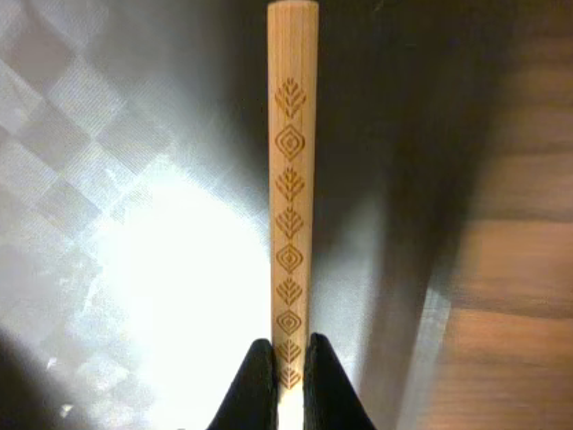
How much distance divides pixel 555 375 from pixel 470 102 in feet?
0.295

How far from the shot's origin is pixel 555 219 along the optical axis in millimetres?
108

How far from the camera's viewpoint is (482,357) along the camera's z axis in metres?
0.129

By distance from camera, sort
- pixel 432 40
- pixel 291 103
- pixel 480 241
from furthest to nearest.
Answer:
pixel 480 241, pixel 432 40, pixel 291 103

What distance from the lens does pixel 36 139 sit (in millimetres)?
98

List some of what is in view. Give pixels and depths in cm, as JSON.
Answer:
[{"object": "chopstick", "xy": [291, 161], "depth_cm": 7.1}]

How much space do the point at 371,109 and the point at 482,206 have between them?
37mm

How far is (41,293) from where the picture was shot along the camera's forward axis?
0.118 m

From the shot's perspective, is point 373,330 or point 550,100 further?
point 373,330

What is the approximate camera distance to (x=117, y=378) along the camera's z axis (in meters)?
0.131

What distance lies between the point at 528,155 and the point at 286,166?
6.3cm

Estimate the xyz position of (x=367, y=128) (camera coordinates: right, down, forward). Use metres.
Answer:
(0.018, -0.019, 0.097)

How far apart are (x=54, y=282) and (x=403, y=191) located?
9.2 centimetres

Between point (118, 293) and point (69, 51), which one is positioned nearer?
point (69, 51)

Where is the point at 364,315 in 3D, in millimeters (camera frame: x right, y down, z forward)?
(21, 27, 119)

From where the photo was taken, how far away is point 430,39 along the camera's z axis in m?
0.089

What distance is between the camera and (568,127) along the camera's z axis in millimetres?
98

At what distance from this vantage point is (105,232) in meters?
0.109
